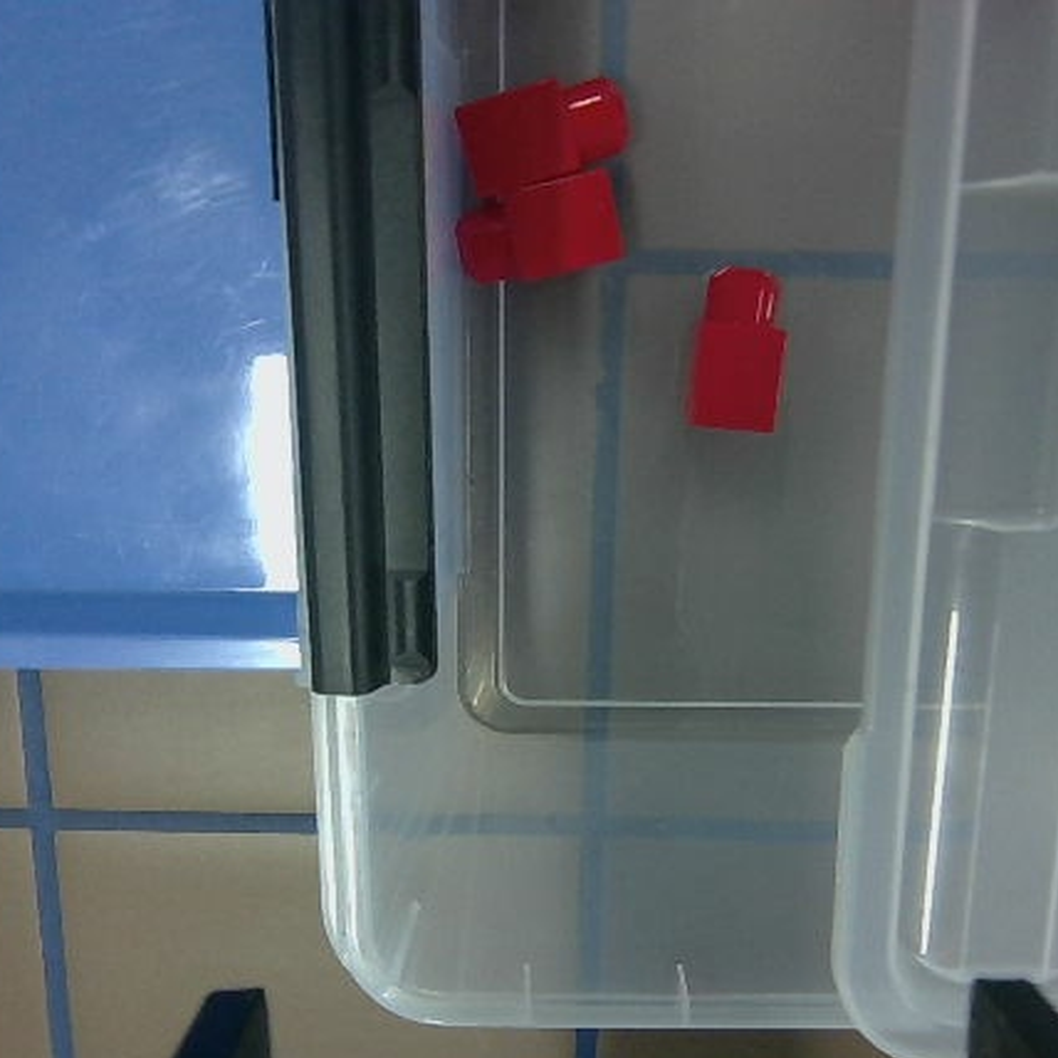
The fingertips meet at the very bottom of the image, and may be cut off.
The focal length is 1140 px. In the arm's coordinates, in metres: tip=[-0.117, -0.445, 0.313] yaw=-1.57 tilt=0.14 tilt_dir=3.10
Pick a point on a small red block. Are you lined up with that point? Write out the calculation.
Small red block: pixel (740, 359)
Where the gripper would land: (558, 548)
Offset right in the picture ≈ 0.064 m
Offset up in the picture ≈ 0.076 m
Picture right, in the arm's axes = (cos(yaw), sin(yaw)) = (cos(-1.57), sin(-1.57)) = (0.001, -1.000)
Picture up, in the arm's axes = (-sin(yaw), cos(yaw)) = (1.000, 0.001)
Move = offset right · picture right + offset up · picture up = 0.064 · (0.001, -1.000) + 0.076 · (1.000, 0.001) = (0.076, -0.064) m
Goal = tip + move = (-0.117, -0.445) + (0.076, -0.064) = (-0.041, -0.509) m
Distance to move = √(0.076² + (-0.064)²) = 0.099 m
Lined up (within 0.02 m)? 0.099 ≥ 0.02, so no
